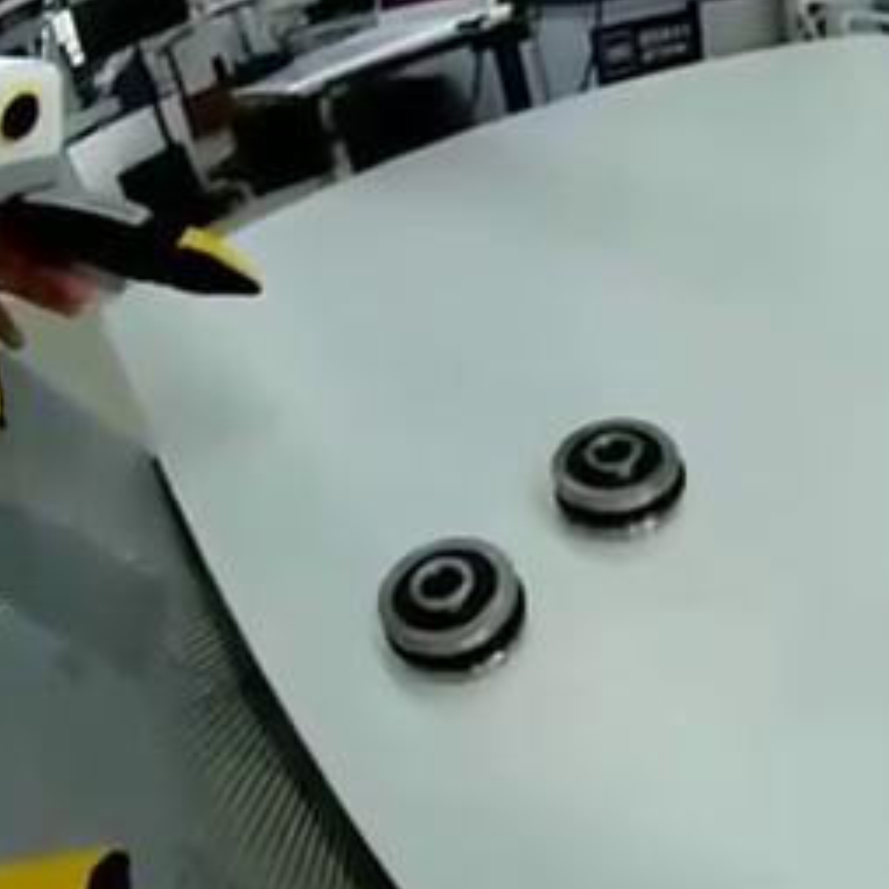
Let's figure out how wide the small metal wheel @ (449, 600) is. About 4.3cm.
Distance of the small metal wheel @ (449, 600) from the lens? About 20.6cm from the camera.
